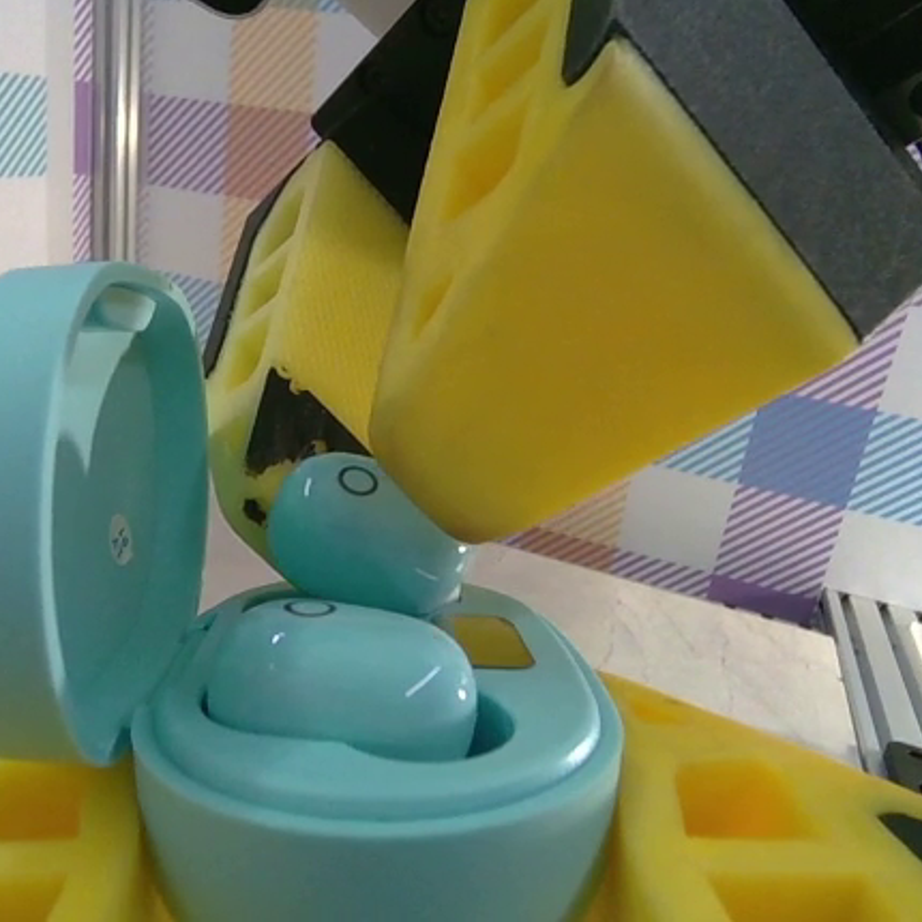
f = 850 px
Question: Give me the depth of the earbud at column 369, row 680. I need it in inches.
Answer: 2.3in

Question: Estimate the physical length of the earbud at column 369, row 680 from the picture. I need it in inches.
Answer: 0.8in

